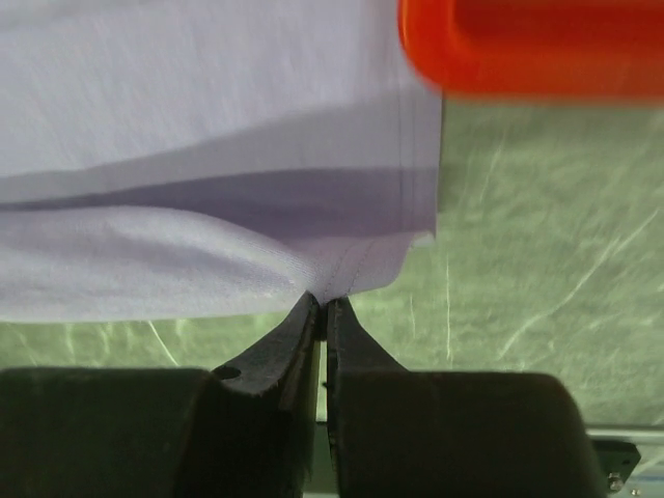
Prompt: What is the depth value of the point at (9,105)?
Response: Looking through the camera, the point at (9,105) is about 202 millimetres away.

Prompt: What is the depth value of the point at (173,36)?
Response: Looking through the camera, the point at (173,36) is about 178 millimetres away.

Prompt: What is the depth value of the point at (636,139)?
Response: Looking through the camera, the point at (636,139) is about 190 millimetres away.

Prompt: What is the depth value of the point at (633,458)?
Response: Looking through the camera, the point at (633,458) is about 325 millimetres away.

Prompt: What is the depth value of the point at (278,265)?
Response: Looking through the camera, the point at (278,265) is about 199 millimetres away.

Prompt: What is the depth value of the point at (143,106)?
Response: Looking through the camera, the point at (143,106) is about 197 millimetres away.

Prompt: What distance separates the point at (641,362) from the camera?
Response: In this image, the depth of the point at (641,362) is roughly 274 millimetres.

